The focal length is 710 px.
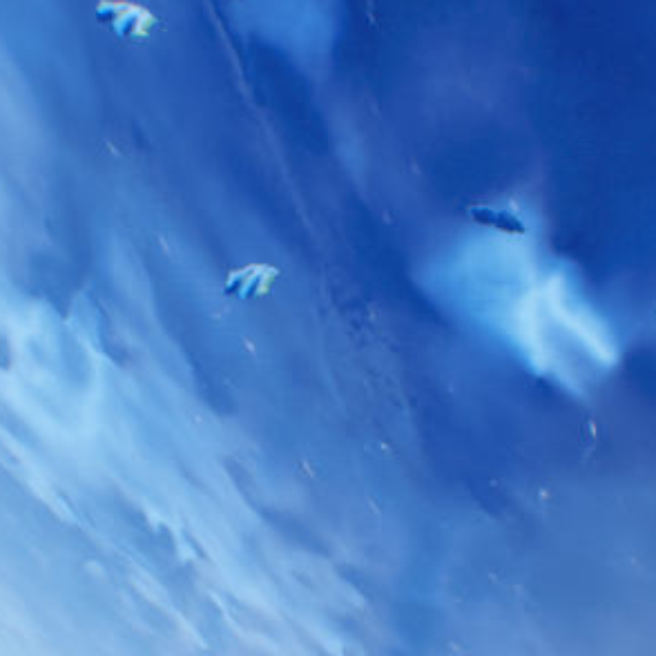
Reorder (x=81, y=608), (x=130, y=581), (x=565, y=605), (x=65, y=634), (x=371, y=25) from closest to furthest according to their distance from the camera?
(x=371, y=25) → (x=565, y=605) → (x=130, y=581) → (x=81, y=608) → (x=65, y=634)

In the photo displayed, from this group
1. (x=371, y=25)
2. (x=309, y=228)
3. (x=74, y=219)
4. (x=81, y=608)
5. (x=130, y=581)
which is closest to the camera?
(x=371, y=25)

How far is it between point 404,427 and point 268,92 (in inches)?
177

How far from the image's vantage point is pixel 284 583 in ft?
47.2

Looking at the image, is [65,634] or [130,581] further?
[65,634]

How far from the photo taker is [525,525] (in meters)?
9.41

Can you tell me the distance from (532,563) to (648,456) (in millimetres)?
2819

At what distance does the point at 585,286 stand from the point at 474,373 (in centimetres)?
184

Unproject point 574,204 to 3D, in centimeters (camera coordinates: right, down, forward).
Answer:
(228, -108, 686)

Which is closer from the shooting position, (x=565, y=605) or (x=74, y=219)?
(x=565, y=605)

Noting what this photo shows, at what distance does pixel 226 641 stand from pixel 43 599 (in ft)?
40.1

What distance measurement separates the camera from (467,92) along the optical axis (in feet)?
22.7

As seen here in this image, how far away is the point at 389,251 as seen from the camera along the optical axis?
8.35m

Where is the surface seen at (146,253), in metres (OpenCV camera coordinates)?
(-2.71, -1.02, 10.94)

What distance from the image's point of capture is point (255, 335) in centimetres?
1053

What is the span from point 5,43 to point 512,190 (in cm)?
720

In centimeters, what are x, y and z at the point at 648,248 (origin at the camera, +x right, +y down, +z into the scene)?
(290, -66, 667)

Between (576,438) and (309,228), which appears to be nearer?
(576,438)

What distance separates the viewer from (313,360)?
1008cm

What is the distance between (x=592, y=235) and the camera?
691 cm

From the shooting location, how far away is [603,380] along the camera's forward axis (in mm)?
7606

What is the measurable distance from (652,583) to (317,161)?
6.58m

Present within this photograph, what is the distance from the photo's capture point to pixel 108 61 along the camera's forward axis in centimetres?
931
